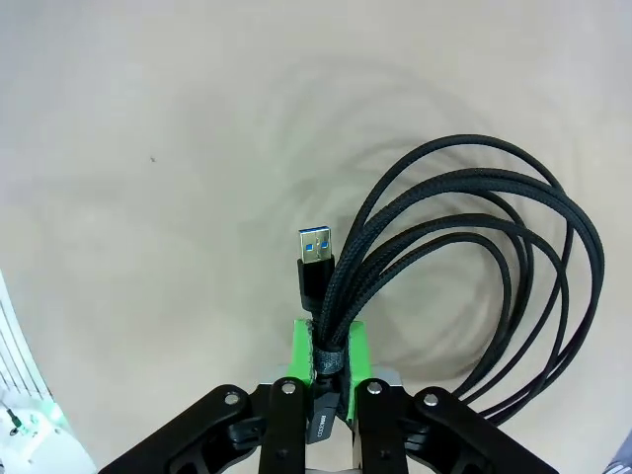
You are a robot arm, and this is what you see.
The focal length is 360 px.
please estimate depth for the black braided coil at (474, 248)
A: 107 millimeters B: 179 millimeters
B

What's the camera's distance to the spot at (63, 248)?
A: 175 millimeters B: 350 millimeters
A

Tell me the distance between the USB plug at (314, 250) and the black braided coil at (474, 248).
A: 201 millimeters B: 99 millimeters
B

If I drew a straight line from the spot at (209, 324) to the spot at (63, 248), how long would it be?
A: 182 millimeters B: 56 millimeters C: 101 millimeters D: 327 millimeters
C

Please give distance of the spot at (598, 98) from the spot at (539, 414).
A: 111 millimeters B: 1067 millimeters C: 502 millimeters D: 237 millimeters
D

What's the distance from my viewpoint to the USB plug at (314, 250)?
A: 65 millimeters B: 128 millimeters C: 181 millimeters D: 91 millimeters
B

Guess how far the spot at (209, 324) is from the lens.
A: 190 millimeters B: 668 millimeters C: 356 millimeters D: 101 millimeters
A

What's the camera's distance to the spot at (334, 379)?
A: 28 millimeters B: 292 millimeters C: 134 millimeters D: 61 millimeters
C

